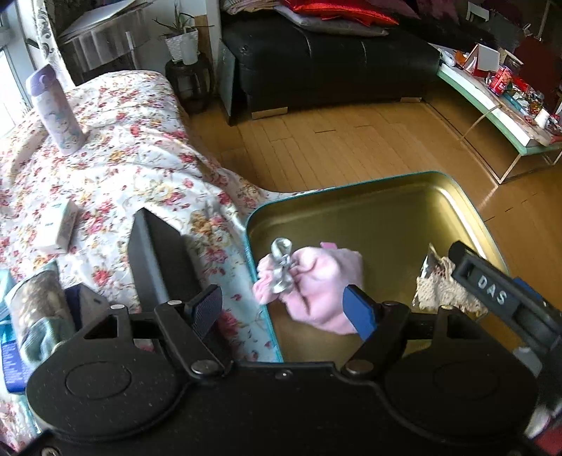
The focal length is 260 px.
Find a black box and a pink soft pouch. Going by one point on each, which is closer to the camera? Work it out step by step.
Black box: pixel (154, 259), depth: about 18.3 cm
Pink soft pouch: pixel (319, 280), depth: about 20.8 cm
Compare the depths: 18.3 < 20.8
Answer: black box
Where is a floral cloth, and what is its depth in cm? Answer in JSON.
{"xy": [133, 168], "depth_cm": 30.6}
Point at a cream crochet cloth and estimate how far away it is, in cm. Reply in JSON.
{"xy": [439, 287], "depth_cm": 22.2}
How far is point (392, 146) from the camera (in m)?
0.918
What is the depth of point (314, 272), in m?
0.214
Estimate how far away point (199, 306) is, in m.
0.105
